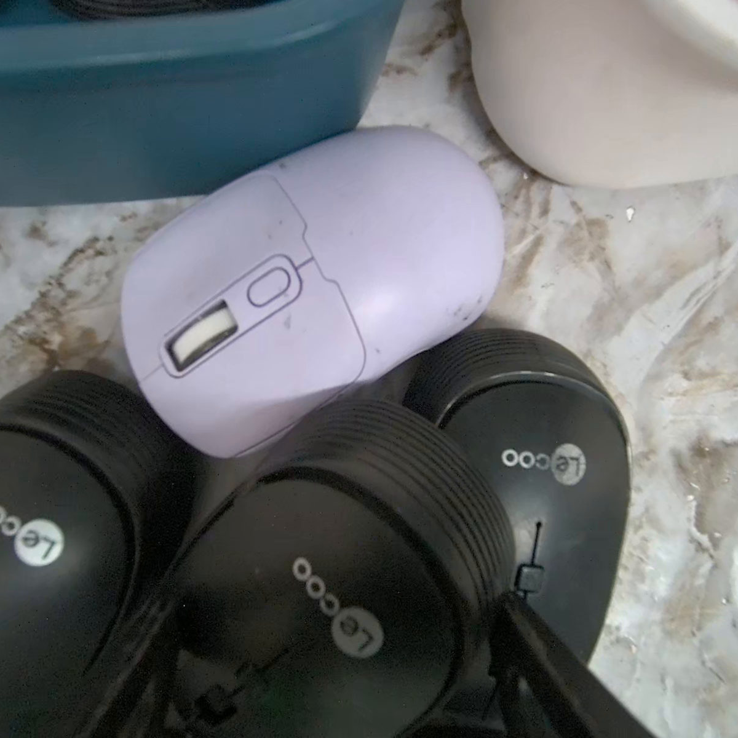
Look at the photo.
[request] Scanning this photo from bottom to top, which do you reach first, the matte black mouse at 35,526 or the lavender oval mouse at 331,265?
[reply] The matte black mouse
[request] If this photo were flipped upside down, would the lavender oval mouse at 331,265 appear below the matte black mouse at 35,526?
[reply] Yes
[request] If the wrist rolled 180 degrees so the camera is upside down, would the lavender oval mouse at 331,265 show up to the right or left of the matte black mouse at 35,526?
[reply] Left
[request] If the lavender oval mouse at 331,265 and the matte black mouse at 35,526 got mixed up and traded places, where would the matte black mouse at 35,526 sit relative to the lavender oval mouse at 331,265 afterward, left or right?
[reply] Right
